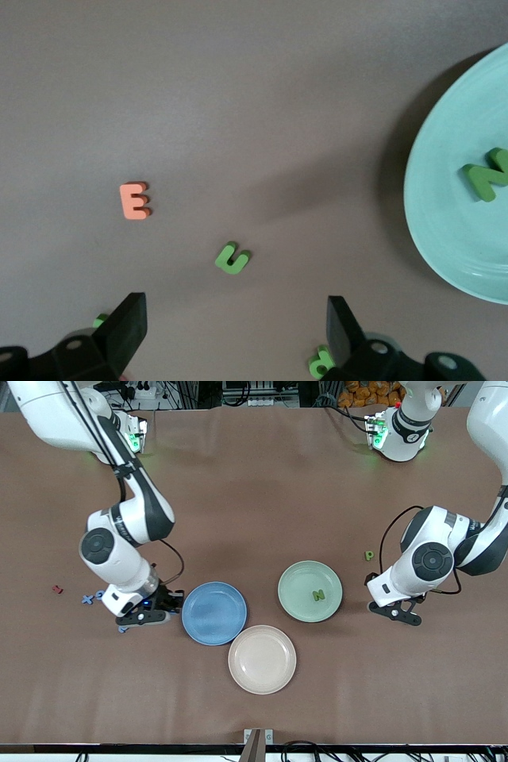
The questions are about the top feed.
In order to align with the loose green letter @ (231,260), should the arm translate left or right?
left
From the fingertips, how far forward (along the gripper axis) is the loose green letter @ (231,260), in cm?
11.2 cm
